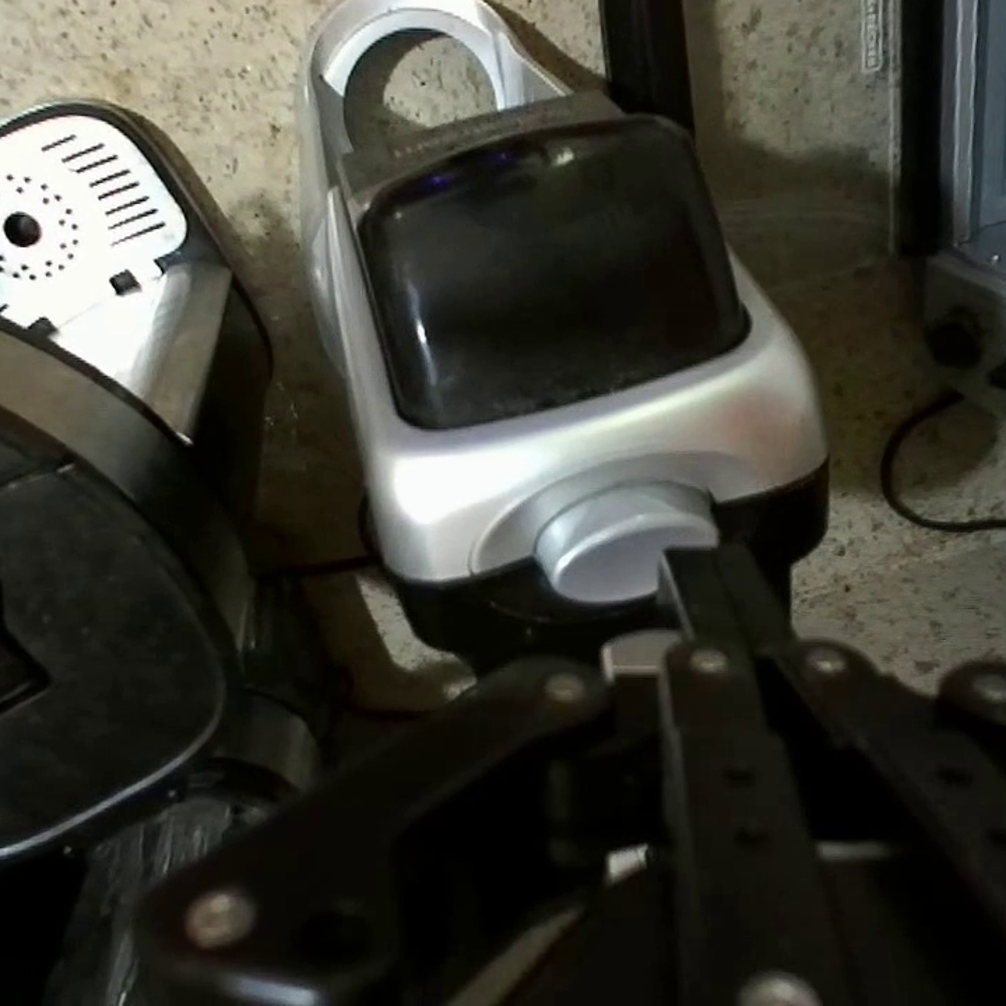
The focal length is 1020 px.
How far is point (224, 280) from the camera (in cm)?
55.6
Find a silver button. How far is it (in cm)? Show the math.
Position in the image: (629, 542)
Edges: (543, 572), (710, 516)
Apparent span = √((710 − 543)² + (572 − 516)²) = 176 px
Physical span ≈ 3.8 cm
Distance = focal length × physical span / apparent span = 1020 × 3.8 / 176 = 22.0 cm
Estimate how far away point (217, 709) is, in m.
0.349
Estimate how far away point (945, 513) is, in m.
0.778
